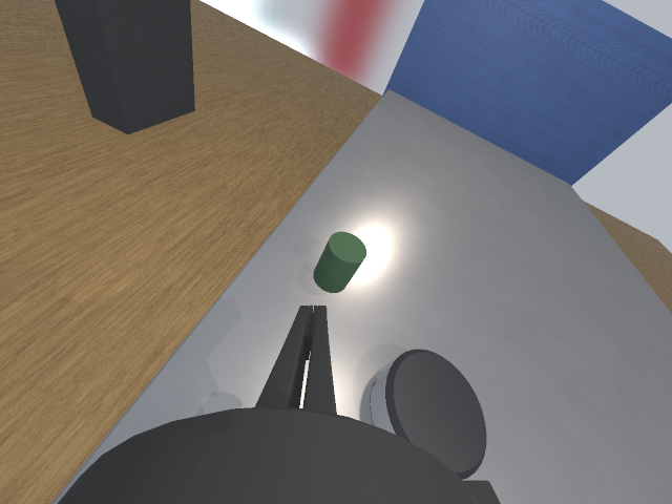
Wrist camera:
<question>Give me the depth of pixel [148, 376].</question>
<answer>0.817 m</answer>
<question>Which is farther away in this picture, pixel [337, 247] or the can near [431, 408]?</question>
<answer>pixel [337, 247]</answer>
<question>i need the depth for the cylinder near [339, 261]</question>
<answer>0.230 m</answer>
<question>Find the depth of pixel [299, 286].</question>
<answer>0.258 m</answer>
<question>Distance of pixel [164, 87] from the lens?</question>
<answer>1.560 m</answer>
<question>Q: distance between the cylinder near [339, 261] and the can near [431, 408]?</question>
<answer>0.131 m</answer>
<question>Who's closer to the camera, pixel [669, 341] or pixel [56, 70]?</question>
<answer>pixel [669, 341]</answer>
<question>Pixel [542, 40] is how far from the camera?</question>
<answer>0.735 m</answer>
